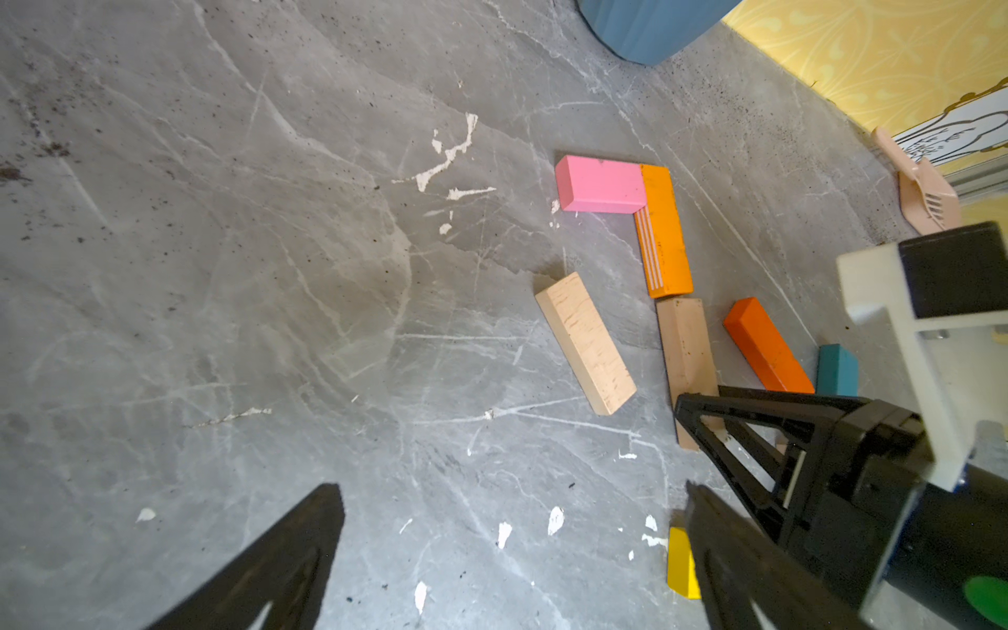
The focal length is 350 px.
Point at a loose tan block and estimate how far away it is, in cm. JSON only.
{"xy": [584, 341], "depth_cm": 19.7}
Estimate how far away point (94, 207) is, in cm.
13.4
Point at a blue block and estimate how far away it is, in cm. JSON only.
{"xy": [838, 371], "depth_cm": 29.3}
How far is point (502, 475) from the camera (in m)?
0.178
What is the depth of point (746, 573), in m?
0.071
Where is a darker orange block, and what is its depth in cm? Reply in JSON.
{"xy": [766, 347], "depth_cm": 26.2}
